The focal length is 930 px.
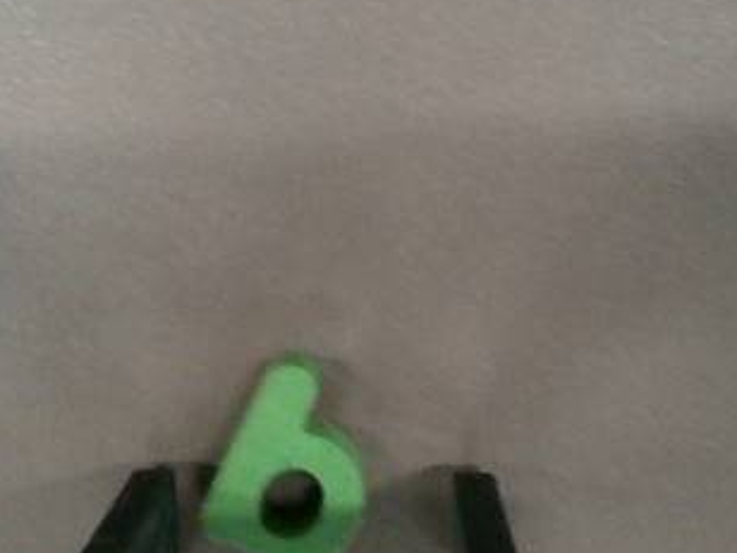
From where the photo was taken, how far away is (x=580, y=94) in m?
0.15

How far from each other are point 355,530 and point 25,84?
92 millimetres

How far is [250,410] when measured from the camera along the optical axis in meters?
0.15

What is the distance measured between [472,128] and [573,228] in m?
0.02

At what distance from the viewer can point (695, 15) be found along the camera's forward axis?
146 mm

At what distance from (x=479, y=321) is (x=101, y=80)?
2.87 inches

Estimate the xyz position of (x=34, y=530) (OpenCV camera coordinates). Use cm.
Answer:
(-5.7, 4.3, 16.1)

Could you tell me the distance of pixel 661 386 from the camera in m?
0.16

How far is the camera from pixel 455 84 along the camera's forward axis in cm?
14.8

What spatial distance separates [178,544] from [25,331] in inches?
1.75

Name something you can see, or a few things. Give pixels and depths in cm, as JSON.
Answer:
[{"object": "bright green letter", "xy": [285, 477], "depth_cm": 15.9}]

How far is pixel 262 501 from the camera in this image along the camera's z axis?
0.16 metres

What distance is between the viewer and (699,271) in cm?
15.3

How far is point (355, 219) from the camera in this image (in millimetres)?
151

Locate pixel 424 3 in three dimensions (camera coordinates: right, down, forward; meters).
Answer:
(0.009, -0.044, 0.145)
